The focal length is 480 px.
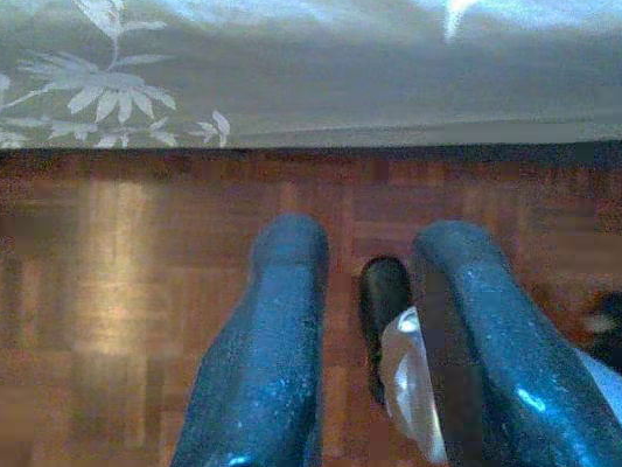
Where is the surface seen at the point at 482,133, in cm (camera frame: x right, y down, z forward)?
(14.2, -8.3, 37.9)

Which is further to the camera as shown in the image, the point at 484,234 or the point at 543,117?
the point at 543,117

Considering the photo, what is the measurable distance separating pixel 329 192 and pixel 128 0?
0.414 meters

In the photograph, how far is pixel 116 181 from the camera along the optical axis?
0.655 m

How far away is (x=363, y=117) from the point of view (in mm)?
359

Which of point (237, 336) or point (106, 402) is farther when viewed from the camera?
point (106, 402)

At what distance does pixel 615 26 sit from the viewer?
0.240 metres

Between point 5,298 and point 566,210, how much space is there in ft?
2.617

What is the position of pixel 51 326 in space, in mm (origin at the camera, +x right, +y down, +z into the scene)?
(-363, 130, 674)

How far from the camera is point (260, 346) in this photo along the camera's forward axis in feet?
0.201

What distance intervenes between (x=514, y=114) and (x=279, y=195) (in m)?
0.365

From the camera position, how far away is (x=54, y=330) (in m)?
0.674

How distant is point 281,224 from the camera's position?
93 millimetres

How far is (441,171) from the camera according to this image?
637mm

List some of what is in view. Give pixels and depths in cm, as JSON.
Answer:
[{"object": "parquet floor", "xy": [89, 277], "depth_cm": 66.7}]

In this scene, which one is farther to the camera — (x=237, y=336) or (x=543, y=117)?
(x=543, y=117)

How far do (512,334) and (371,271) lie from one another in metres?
0.565

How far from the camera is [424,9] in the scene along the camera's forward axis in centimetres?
24.5
